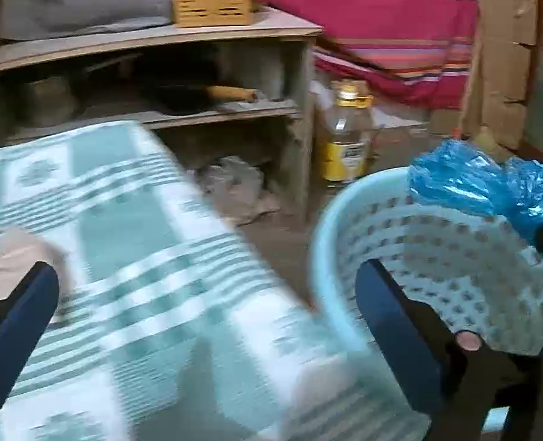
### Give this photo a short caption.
Gripper by a covered table and basket

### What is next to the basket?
A table with a checked cloth is next to the basket.

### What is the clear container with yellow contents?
It looks like a plastic bottle of yellow liquid, perhaps cooking oil.

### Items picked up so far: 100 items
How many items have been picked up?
100 items

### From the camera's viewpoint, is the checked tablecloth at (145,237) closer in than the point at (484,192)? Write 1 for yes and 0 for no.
0

